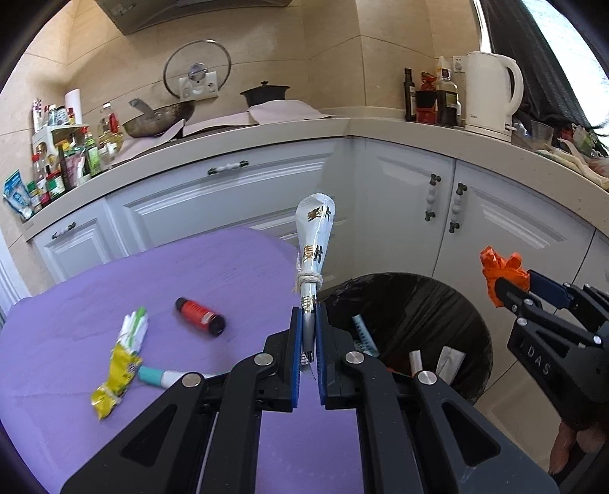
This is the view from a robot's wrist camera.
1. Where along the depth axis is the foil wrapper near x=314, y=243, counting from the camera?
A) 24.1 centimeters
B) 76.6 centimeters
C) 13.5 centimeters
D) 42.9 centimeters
C)
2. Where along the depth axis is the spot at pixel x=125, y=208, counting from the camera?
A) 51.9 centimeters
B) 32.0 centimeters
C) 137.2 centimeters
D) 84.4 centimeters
A)
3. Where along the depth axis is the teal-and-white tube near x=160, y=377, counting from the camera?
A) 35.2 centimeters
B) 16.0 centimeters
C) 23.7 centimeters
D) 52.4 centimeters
B)
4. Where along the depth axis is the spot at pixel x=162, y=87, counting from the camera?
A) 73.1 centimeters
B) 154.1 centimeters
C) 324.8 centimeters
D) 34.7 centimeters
A)
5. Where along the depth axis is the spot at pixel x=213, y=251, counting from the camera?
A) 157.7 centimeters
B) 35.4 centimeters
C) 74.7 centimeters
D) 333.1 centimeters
B)
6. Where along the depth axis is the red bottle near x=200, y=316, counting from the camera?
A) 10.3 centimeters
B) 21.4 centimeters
B)
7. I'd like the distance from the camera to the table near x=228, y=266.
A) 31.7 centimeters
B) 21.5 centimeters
A)
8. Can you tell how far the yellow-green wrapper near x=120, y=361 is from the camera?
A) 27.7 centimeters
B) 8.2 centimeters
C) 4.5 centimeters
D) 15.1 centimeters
D)
